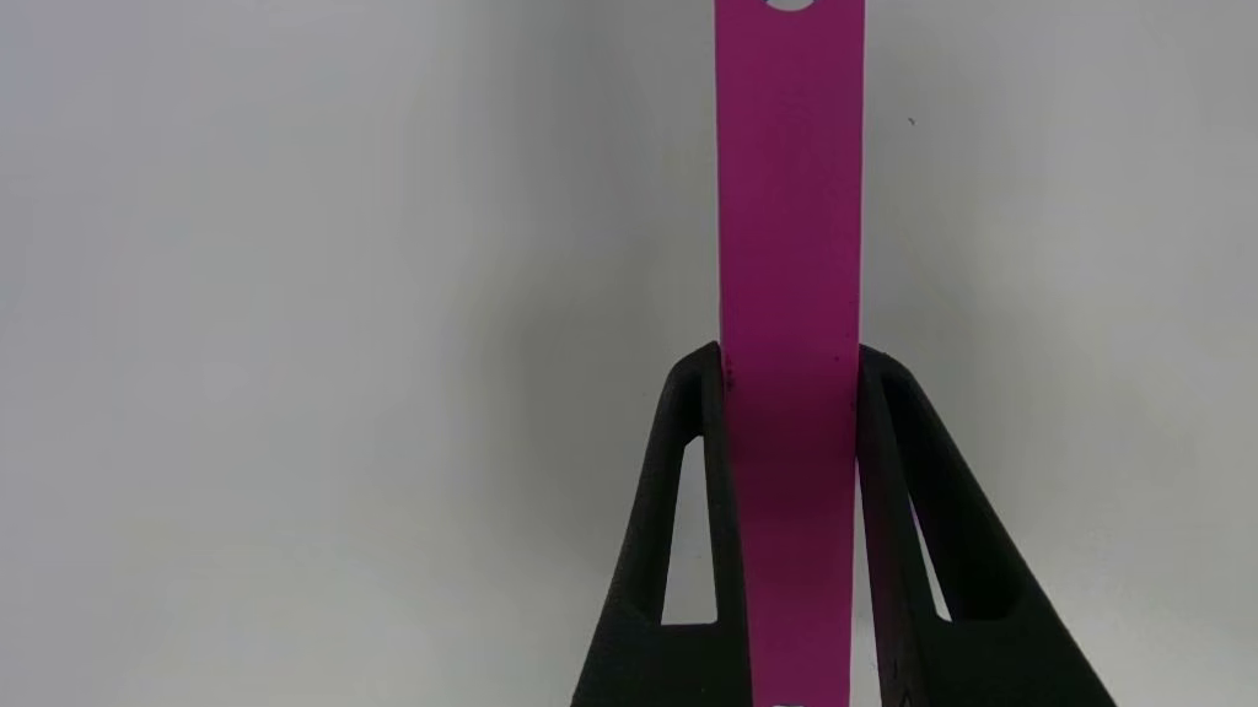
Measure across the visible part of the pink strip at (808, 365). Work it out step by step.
Physical span: about 2.0 cm
Edge pixels: (722, 365), (859, 365)
Span in pixels = 859 - 722 = 137 px
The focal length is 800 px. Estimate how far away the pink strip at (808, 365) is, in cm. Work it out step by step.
Depth = focal length * physical span / span in pixels = 800 * 2.0 / 137 = 11.7 cm
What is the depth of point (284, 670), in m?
0.173
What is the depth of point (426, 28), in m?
0.164
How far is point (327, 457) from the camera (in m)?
0.170
